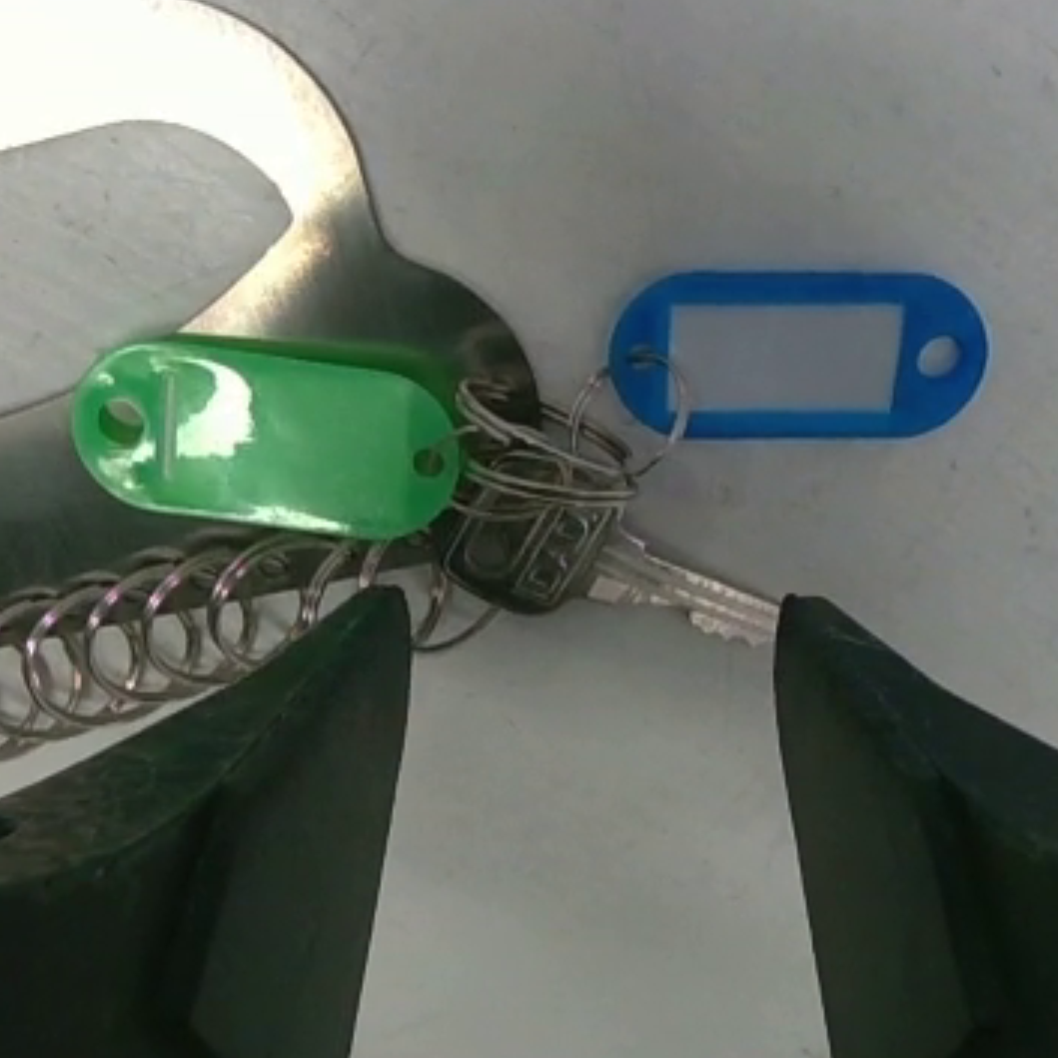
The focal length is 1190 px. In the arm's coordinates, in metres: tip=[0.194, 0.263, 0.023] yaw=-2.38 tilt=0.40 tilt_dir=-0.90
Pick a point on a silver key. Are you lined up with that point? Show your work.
Silver key: pixel (630, 576)
Spot straight below the gripper: (588, 559)
Offset right in the picture ≈ 0.006 m
Offset up in the picture ≈ -0.006 m
Picture right, in the arm's axes = (cos(yaw), sin(yaw)) = (cos(-2.38), sin(-2.38)) = (-0.724, -0.690)
Picture up, in the arm's axes = (-sin(yaw), cos(yaw)) = (0.690, -0.724)
Move = offset right × picture right + offset up × picture up = 0.006 × (-0.724, -0.690) + (-0.006) × (0.690, -0.724) = (-0.008, 0.000) m
Target = tip + move = (0.194, 0.263) + (-0.008, 0.000) = (0.186, 0.263) m
Length of the move = √((-0.008)² + 0.000²) = 0.008 m
Lined up (within 0.02 m)? 0.008 < 0.02, so yes
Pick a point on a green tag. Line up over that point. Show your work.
Green tag: pixel (250, 430)
Spot straight below the gripper: (588, 559)
Offset right in the picture ≈ -0.042 m
Offset up in the picture ≈ 0.022 m
Picture right, in the arm's axes = (cos(yaw), sin(yaw)) = (cos(-2.38), sin(-2.38)) = (-0.724, -0.690)
Picture up, in the arm's axes = (-sin(yaw), cos(yaw)) = (0.690, -0.724)
Move = offset right × picture right + offset up × picture up = -0.042 × (-0.724, -0.690) + 0.022 × (0.690, -0.724) = (0.046, 0.013) m
Target = tip + move = (0.194, 0.263) + (0.046, 0.013) = (0.240, 0.276) m
Length of the move = √(0.046² + 0.013²) = 0.048 m
Lined up to begin with (within 0.02 m)? 0.048 ≥ 0.02, so no
